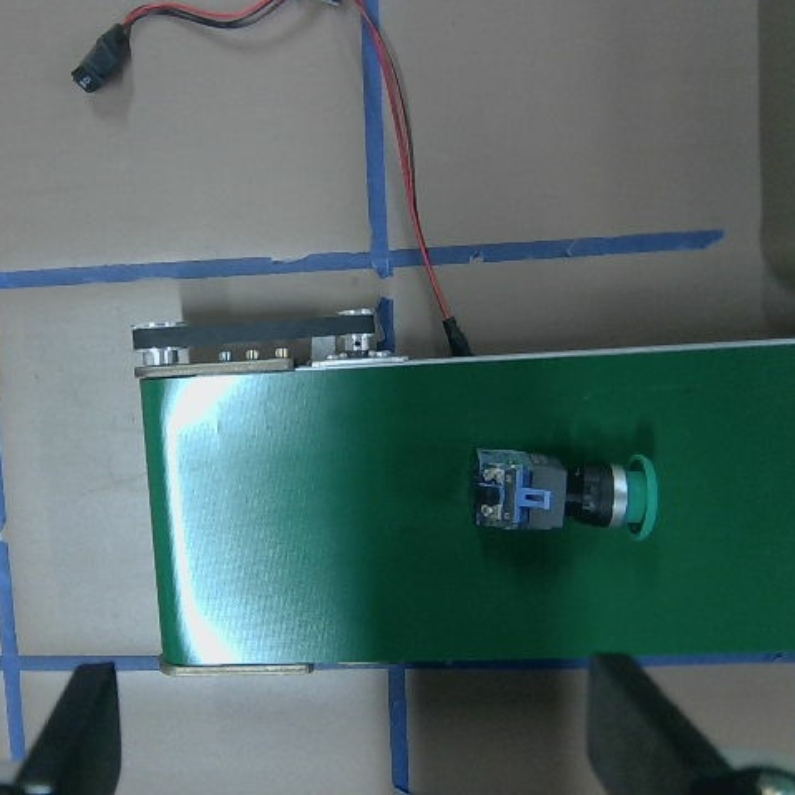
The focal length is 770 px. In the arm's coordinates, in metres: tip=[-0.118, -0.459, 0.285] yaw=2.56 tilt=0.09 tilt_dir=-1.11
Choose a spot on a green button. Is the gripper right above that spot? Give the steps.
Green button: pixel (560, 493)
Where the gripper would land: (351, 485)
Offset right in the image: about 0.094 m
Offset up in the image: about 0.001 m
Image right, in the arm's axes = (cos(yaw), sin(yaw)) = (cos(2.56), sin(2.56)) = (-0.836, 0.549)
Image up, in the arm's axes = (-sin(yaw), cos(yaw)) = (-0.549, -0.836)
Move = offset right * image right + offset up * image up = 0.094 * (-0.836, 0.549) + 0.001 * (-0.549, -0.836) = (-0.079, 0.051) m
New position = tip + move = (-0.118, -0.459) + (-0.079, 0.051) = (-0.197, -0.408) m
Distance to move = sqrt((-0.079)^2 + 0.051^2) = 0.094 m
Lined up (within 0.02 m)? 0.094 >= 0.02, so no
